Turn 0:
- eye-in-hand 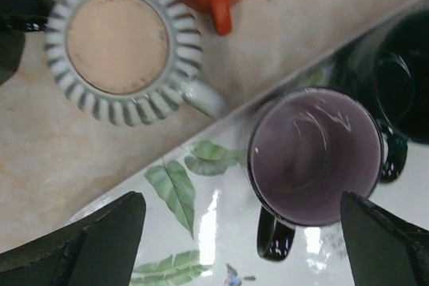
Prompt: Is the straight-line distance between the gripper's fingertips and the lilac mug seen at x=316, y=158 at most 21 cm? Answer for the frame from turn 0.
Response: Yep.

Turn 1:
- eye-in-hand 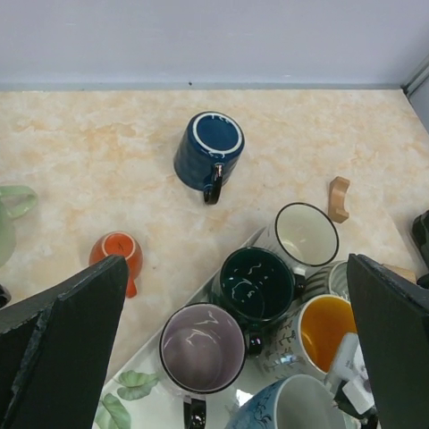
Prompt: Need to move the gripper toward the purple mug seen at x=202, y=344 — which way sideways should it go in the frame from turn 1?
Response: Left.

